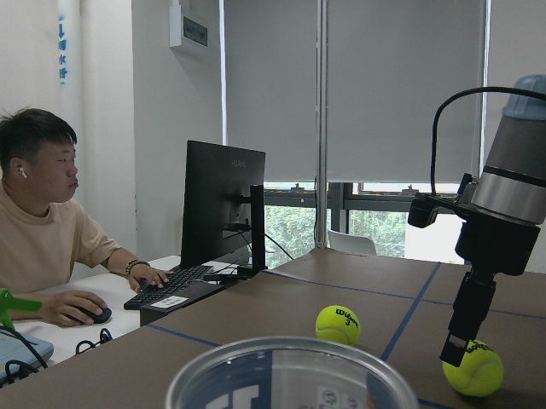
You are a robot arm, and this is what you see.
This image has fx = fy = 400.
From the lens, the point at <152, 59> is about 228 centimeters away.
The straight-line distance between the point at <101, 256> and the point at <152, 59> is 141 centimeters.
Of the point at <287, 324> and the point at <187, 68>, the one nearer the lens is the point at <287, 324>.
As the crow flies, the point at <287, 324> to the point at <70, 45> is 216 centimeters.
